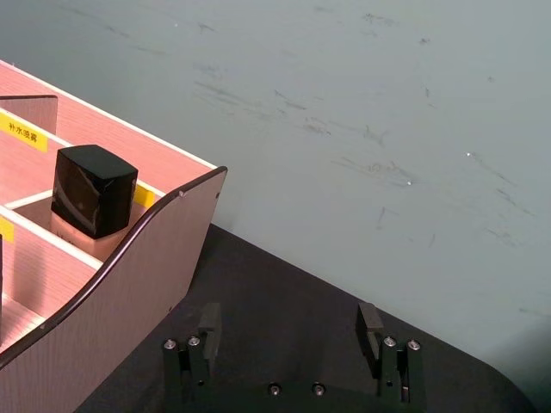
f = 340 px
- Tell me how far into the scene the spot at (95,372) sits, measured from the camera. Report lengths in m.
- 0.224 meters
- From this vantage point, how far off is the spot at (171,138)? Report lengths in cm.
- 43.5 centimeters
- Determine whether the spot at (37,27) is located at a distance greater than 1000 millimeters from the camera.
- no
